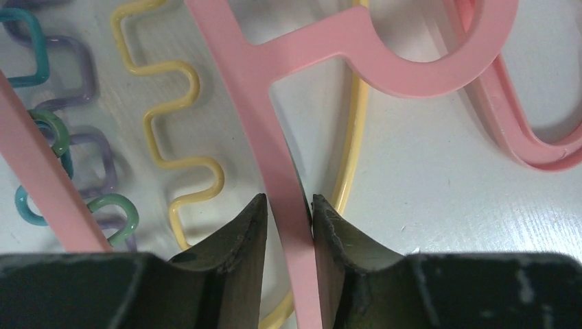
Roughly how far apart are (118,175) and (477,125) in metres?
0.198

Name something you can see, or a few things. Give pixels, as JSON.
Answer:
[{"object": "pink hanger", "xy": [274, 124]}]

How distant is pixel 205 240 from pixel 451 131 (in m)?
0.143

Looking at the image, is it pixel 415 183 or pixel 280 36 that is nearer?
pixel 280 36

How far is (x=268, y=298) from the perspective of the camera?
6.86 inches

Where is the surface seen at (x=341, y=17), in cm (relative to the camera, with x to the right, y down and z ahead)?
(2.0, -6.0, 11.9)

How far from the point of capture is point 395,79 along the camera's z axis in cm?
12.4

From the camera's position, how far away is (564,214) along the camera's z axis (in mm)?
179

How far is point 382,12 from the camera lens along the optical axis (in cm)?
14.9

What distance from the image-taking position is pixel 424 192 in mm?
169

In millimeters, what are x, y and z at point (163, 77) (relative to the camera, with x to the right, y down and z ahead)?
(-65, -44, 148)

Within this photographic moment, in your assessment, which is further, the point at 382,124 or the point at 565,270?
the point at 382,124

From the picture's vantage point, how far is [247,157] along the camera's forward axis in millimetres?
158

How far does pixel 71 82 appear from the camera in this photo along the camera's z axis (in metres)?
0.145

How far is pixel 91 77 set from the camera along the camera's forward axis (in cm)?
14.6

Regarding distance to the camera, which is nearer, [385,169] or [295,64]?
[295,64]

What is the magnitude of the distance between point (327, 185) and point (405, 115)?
0.057 metres

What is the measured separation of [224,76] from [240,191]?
65 millimetres
